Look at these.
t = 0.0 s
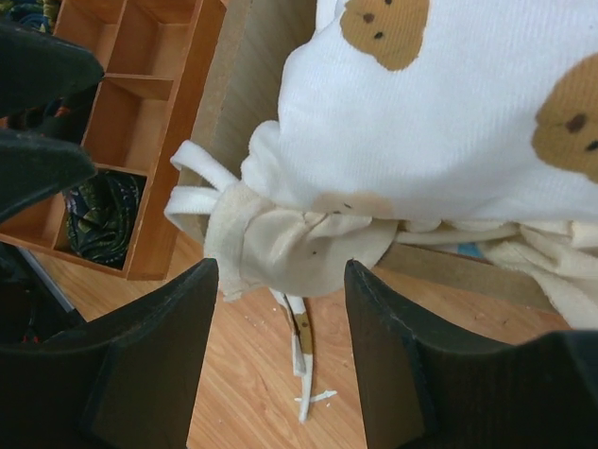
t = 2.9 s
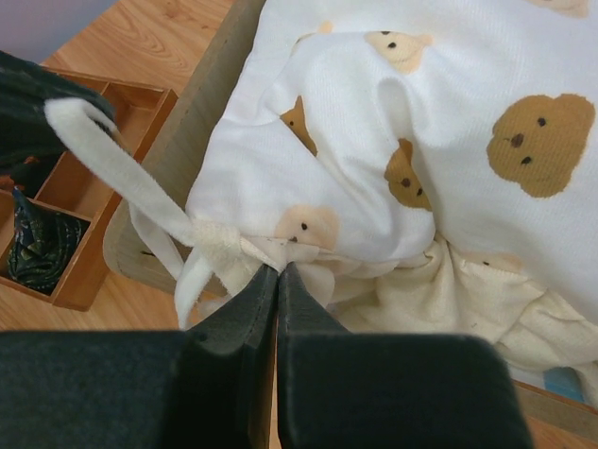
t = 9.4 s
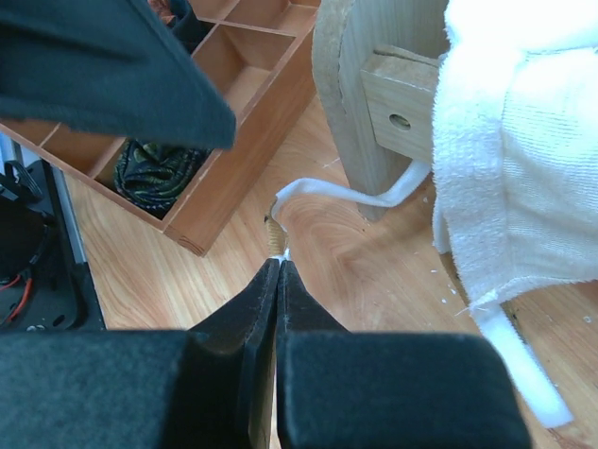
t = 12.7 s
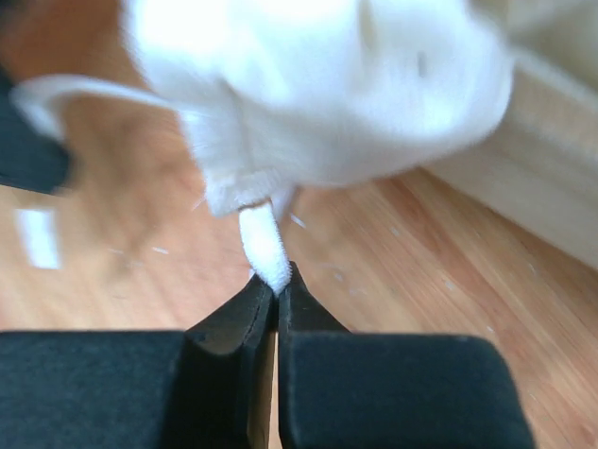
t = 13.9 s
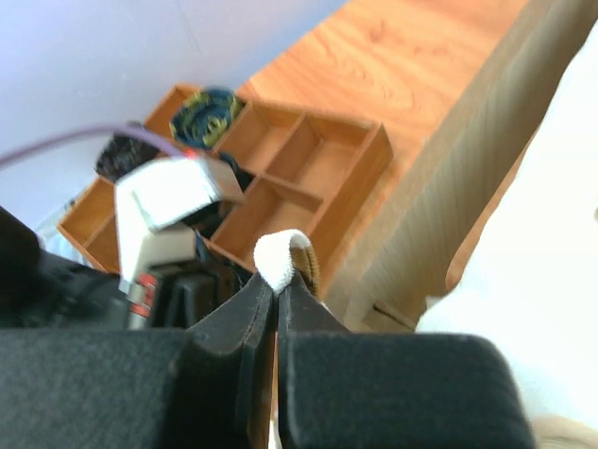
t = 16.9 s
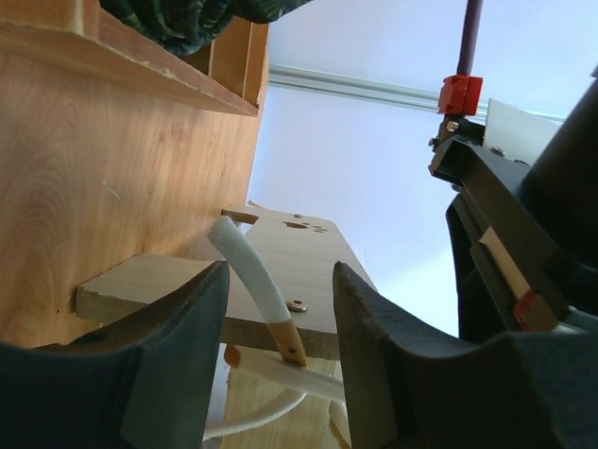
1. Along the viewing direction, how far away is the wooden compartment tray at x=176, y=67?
About 10.7 cm from the camera.
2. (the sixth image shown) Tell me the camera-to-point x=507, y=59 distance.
Around 63.0 cm.
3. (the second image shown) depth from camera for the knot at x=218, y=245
The camera is 14.0 cm from the knot at x=218, y=245.
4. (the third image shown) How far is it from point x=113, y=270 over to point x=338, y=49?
About 25.2 cm.
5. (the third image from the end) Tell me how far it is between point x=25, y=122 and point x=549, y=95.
Looks like 17.0 cm.
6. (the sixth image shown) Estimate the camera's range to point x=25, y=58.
Close to 11.1 cm.
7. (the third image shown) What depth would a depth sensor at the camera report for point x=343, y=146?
The camera is 17.2 cm from point x=343, y=146.
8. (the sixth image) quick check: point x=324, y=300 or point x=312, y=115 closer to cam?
Point x=324, y=300 is nearer the lens.
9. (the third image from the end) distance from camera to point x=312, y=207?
Close to 20.9 cm.
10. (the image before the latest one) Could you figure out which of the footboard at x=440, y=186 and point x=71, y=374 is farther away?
It would be the footboard at x=440, y=186.
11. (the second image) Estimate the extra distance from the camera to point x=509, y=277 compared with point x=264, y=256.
Just about 3.3 cm.
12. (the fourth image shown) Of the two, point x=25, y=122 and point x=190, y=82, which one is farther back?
Point x=25, y=122 is the more distant one.
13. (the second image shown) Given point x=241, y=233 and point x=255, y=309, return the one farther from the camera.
Point x=241, y=233 is the farther one.
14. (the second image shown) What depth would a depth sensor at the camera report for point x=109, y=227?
Approximately 24.2 cm.
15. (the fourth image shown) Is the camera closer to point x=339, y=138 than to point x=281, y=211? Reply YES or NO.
YES
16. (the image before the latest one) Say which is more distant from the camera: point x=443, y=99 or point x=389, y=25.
That would be point x=389, y=25.
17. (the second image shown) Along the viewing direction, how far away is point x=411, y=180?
That's 16.4 cm.
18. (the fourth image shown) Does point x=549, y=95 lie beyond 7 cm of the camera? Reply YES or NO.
YES
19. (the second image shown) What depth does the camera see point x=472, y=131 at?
The depth is 14.4 cm.
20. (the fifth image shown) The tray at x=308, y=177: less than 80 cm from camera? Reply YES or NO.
YES
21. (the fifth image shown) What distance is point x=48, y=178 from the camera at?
About 54.4 cm from the camera.
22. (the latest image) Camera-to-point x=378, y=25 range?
Roughly 59.4 cm.
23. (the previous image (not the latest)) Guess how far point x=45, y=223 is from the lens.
58.5 cm.
